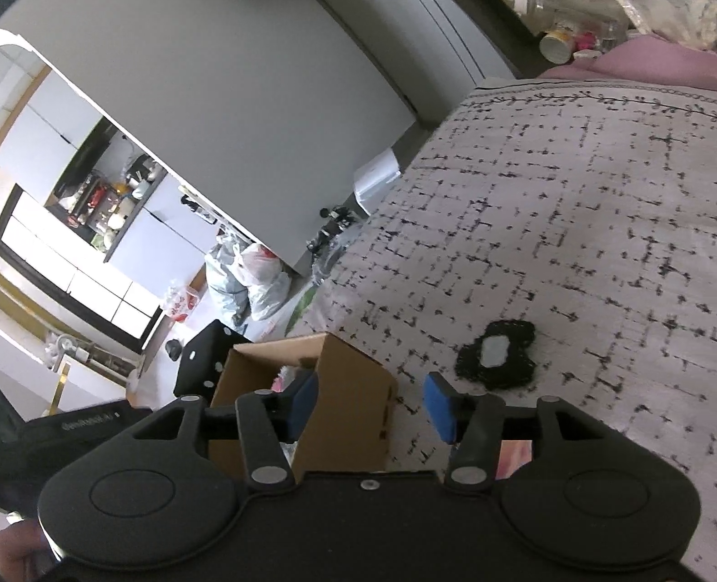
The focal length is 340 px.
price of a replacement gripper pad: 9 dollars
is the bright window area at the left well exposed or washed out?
it's washed out, with the panes showing up as almost pure white.

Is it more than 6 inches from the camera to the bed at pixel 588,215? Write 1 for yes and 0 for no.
1

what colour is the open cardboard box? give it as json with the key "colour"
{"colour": "brown"}

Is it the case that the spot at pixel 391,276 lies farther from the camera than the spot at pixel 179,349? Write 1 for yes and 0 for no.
0

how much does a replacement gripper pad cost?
a replacement gripper pad costs 9 dollars.

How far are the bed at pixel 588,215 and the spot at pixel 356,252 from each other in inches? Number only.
10.3

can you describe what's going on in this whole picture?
it's a tilted view of a lived-in room, with a dark gripper with blue tips along the bottom edge. a large patterned cloth surface fills the right side with a small black and grey item on it, and an open box sits next to it. further back there are plastic bags on the floor, pale cabinets and a cluttered shelf.

